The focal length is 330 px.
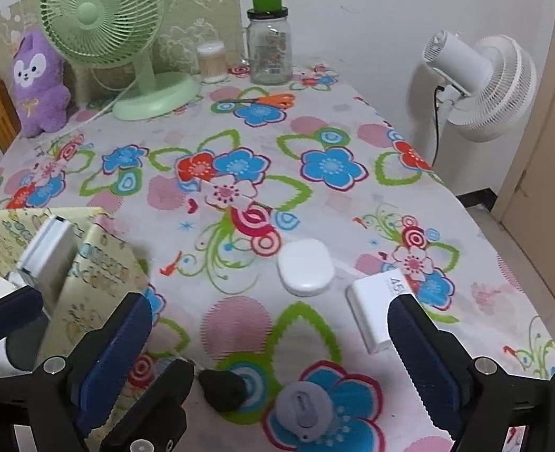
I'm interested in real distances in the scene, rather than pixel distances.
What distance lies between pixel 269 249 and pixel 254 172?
0.116m

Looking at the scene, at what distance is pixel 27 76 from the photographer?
437 mm

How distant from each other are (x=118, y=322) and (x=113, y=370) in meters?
0.017

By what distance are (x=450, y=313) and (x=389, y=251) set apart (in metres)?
0.084

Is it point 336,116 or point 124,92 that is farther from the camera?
point 124,92

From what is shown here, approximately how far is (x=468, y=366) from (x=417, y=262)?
22.7 cm

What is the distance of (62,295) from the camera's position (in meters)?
0.161

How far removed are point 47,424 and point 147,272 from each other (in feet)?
0.825

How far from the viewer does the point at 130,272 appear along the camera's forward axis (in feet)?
0.793

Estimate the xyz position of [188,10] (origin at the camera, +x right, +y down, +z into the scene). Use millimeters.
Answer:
(-176, -429, 530)

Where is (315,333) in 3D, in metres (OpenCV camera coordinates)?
(0.030, 0.085, 0.244)

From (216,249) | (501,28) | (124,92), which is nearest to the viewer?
(216,249)

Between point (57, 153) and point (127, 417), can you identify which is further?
point (57, 153)

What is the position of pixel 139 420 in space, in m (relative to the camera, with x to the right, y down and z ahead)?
(-0.041, 0.059, 0.079)

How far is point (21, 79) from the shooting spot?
43.7 centimetres

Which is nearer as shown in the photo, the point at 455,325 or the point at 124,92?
the point at 455,325

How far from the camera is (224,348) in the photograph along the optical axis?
0.783 feet

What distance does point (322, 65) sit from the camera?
617 mm

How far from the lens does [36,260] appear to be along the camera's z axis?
14.7 centimetres

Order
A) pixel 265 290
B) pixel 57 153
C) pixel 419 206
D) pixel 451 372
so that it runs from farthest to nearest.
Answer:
pixel 57 153, pixel 419 206, pixel 265 290, pixel 451 372

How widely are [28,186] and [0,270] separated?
0.658 feet

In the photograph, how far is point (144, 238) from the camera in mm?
318

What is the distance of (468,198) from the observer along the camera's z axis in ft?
4.038
